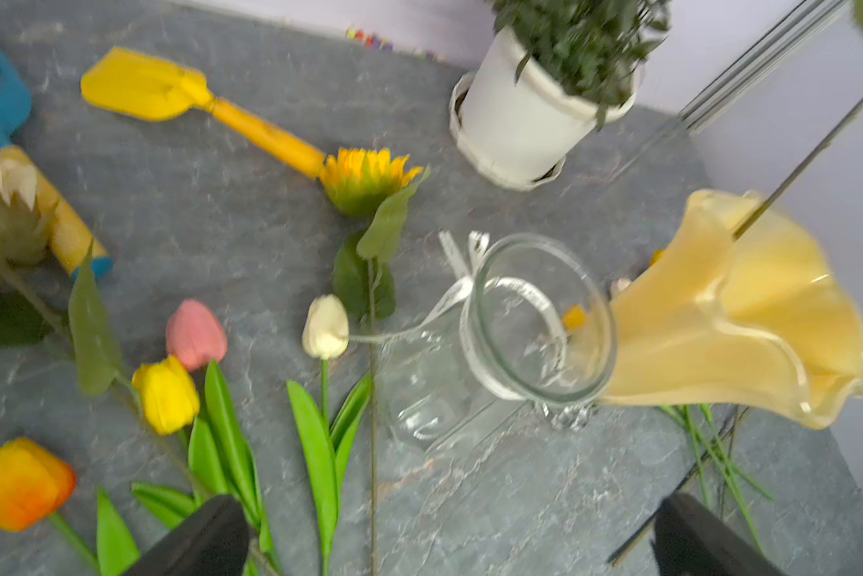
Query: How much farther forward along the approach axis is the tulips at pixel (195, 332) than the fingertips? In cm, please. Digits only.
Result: 18.3
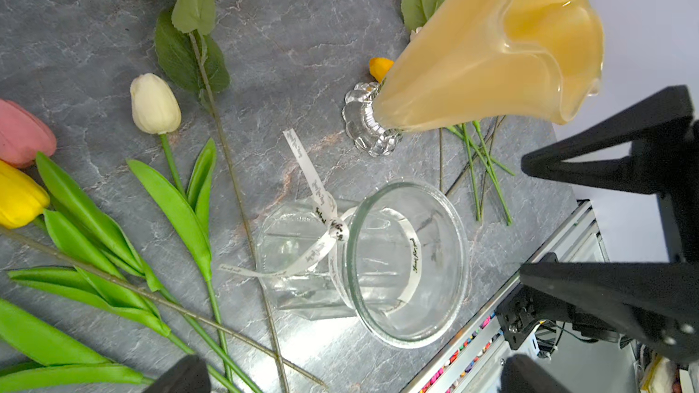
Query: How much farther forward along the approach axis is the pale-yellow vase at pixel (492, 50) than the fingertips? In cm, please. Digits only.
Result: 15.3
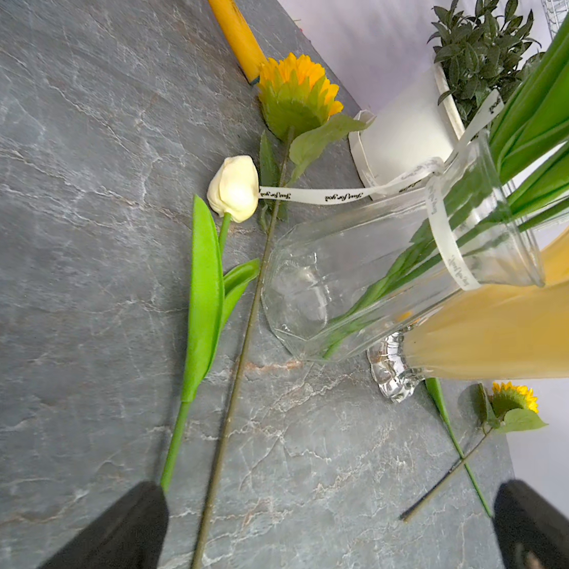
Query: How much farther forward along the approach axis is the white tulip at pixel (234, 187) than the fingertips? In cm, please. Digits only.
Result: 18.9
